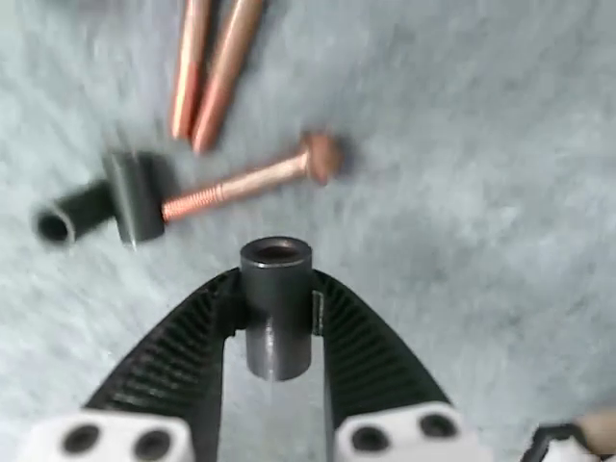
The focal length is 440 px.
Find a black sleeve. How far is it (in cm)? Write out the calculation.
Position in the image: (277, 309)
Edges: (275, 237), (286, 380)
Span in the image = sqrt((286 - 275)^2 + (380 - 237)^2) = 143 px
True span: about 4.3 cm
Distance = focal length * true span / span in the image = 440 * 4.3 / 143 = 13.2 cm
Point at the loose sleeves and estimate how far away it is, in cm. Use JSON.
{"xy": [131, 198], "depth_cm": 15.9}
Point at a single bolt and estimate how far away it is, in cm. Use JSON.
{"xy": [249, 180], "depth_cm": 15.7}
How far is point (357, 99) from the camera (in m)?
0.149
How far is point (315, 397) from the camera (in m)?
0.201
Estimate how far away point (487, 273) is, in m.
0.167
